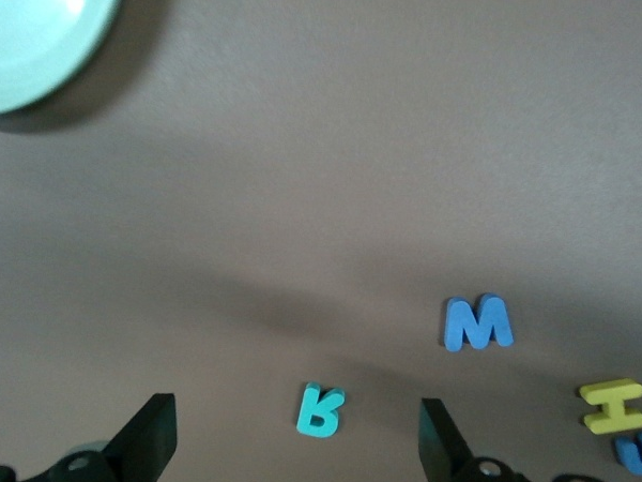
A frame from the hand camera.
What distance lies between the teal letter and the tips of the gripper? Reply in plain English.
approx 4.0 inches
